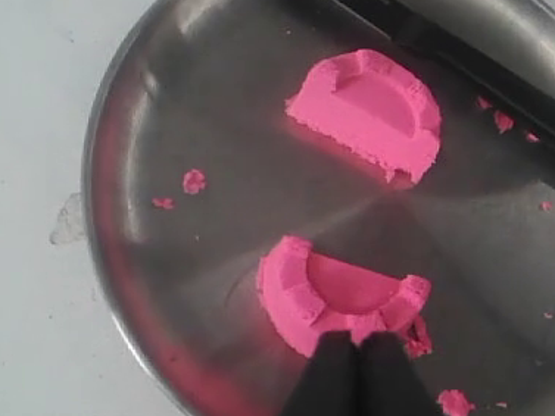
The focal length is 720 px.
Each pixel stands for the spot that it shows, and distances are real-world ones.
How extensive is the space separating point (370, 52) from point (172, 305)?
0.143 m

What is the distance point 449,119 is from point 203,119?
11.9cm

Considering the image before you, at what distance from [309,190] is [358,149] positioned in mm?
31

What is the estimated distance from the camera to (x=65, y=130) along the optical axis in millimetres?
315

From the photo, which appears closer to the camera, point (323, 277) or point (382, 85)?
point (323, 277)

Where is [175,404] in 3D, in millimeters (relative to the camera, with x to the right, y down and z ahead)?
(-37, 72, 274)

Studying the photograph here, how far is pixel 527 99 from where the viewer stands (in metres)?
0.346

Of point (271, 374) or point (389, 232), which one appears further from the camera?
point (389, 232)

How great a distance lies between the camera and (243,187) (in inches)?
12.53

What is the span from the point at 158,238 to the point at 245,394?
7.2 cm

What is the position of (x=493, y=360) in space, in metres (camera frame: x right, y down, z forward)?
(0.094, 0.067, 0.311)

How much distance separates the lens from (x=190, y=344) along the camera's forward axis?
0.290 metres

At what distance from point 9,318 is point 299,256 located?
0.111 metres

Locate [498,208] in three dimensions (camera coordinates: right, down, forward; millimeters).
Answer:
(105, 0, 338)

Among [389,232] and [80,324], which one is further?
[389,232]

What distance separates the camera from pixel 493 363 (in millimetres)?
311

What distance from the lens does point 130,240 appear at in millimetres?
300

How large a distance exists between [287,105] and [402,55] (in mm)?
67

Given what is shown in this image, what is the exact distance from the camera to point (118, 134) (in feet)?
1.012

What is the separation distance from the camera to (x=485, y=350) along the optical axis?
1.024 ft

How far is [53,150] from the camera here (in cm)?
31.2
